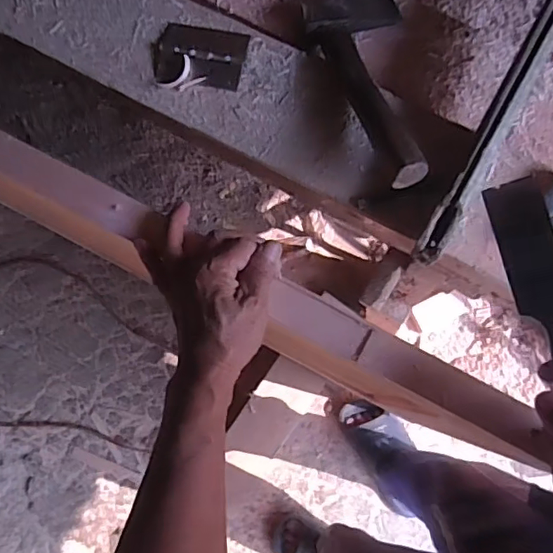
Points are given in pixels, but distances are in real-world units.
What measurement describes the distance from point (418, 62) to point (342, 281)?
68.7cm

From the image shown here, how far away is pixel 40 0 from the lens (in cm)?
68.1

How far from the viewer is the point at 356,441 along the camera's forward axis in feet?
4.043

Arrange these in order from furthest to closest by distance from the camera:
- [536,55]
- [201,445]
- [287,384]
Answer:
[287,384] > [536,55] > [201,445]

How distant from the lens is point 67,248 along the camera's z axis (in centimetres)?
131.8

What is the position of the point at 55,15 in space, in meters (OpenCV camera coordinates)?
(-0.270, -0.317, 0.677)

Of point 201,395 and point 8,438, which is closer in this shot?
point 201,395

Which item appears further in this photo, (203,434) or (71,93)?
(71,93)

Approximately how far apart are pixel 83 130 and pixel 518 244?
117.1cm

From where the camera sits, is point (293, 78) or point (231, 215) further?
point (231, 215)

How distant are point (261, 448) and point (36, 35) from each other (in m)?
0.874

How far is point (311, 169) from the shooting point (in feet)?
2.053

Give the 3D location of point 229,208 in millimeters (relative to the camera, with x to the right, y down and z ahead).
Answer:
(-114, -159, 1307)

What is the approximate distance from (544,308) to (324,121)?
330 mm

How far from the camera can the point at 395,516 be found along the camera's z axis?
1205mm

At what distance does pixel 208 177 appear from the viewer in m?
1.288

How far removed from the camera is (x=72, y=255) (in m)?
1.316

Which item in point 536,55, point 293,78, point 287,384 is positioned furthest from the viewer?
point 287,384

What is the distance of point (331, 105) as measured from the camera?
0.634 meters

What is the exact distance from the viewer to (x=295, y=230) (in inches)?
51.25

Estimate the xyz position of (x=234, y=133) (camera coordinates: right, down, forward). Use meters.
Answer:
(-0.049, -0.162, 0.638)

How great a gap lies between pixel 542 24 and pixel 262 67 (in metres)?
0.288

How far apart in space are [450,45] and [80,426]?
1077 millimetres
